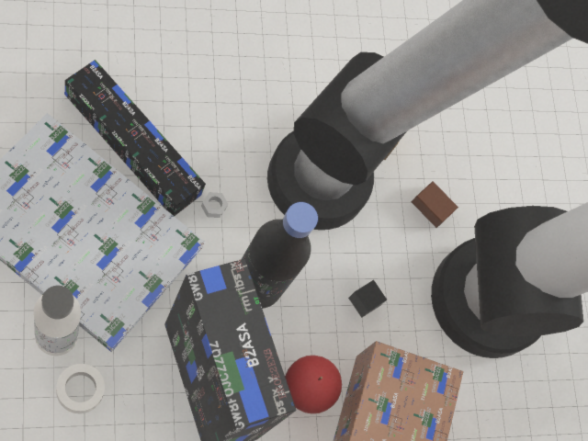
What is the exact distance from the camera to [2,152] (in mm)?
1212

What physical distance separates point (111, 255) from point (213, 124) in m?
0.208

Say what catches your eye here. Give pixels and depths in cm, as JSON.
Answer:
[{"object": "bottle", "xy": [280, 252], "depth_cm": 106.2}, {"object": "cube", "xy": [367, 299], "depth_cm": 121.9}]

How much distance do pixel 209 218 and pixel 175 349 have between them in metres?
0.165

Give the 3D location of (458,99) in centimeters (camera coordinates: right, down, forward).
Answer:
(14.3, -10.4, 93.5)

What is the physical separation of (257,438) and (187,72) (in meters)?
0.442

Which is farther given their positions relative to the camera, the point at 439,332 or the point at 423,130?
the point at 423,130

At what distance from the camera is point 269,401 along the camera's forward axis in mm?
980

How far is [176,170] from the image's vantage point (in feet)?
3.958

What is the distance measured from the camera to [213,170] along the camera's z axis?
4.131 ft

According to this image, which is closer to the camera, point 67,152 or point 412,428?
point 412,428

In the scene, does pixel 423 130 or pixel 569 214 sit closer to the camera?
pixel 569 214

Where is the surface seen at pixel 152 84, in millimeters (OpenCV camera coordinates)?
(-167, -161, 1278)

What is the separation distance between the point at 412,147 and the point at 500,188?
4.71 inches

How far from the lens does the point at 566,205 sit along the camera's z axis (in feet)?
4.410

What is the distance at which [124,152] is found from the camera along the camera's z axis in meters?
1.213

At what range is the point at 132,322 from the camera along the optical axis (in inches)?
45.76

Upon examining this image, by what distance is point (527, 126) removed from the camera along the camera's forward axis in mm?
1369
